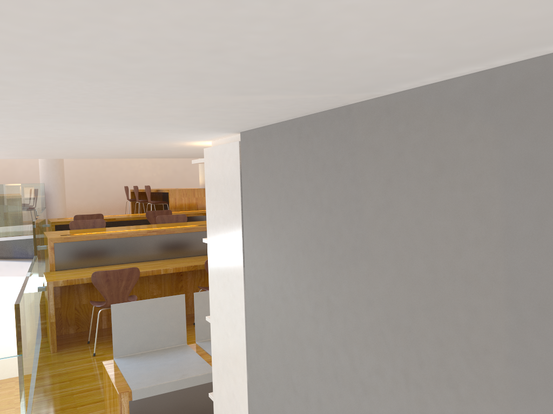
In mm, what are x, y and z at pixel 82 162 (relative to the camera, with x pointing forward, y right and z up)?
(10900, -4419, 1014)

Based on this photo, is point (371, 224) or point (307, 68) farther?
point (371, 224)

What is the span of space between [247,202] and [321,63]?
3.04ft

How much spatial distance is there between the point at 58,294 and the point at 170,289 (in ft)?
3.47

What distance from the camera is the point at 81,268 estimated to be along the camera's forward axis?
4.57 metres

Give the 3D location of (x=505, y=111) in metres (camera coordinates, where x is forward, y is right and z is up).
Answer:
(0.74, 0.35, 0.15)

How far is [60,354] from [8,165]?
7660mm

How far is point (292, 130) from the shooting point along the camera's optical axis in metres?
1.30

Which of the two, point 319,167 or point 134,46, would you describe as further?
point 319,167

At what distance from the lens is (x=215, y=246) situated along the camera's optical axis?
73.2 inches

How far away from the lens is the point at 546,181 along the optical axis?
0.69 meters

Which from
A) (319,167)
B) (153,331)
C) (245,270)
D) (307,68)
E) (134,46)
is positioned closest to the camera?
(134,46)

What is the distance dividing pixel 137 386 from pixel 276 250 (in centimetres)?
151

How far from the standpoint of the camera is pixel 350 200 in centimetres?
109

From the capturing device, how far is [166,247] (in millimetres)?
4981

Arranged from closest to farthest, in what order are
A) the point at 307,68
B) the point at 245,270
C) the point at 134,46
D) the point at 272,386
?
the point at 134,46
the point at 307,68
the point at 272,386
the point at 245,270

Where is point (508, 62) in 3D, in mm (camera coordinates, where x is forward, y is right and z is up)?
(716, 347, 217)

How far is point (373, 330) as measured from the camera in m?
1.04

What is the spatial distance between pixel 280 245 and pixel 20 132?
0.84 metres

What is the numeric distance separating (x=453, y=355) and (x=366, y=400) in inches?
12.0

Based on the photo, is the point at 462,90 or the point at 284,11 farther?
the point at 462,90

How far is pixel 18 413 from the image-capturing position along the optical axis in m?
2.56

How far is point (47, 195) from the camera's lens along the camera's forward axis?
8891mm
